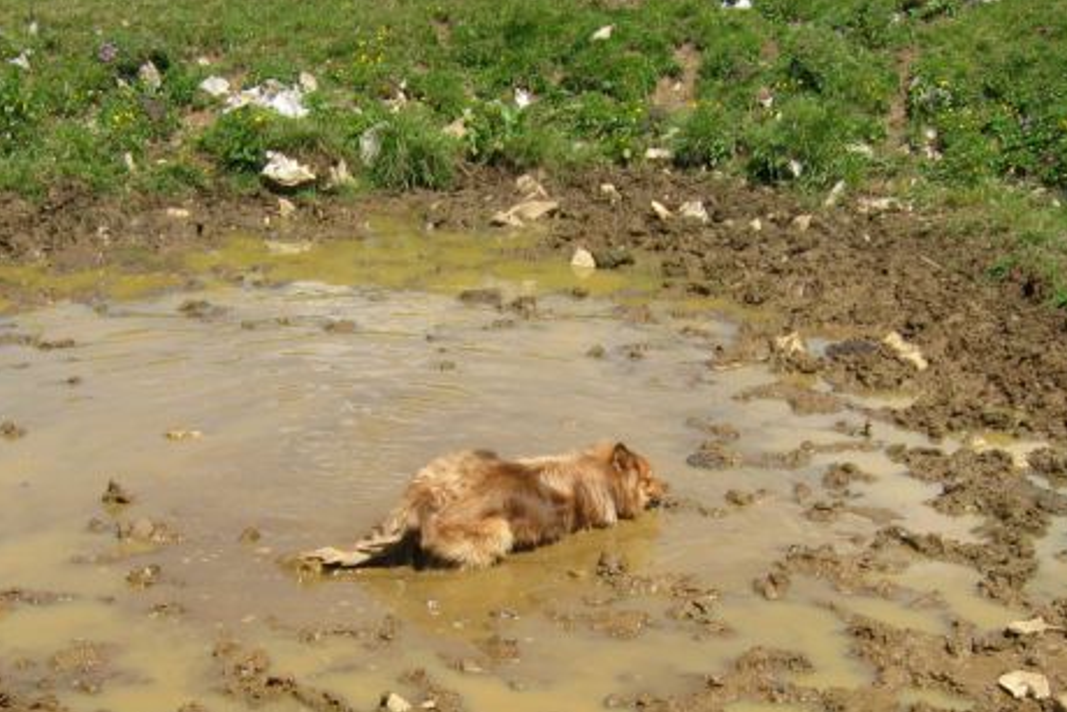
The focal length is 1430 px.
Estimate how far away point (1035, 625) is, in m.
8.43
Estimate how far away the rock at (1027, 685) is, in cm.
777.0
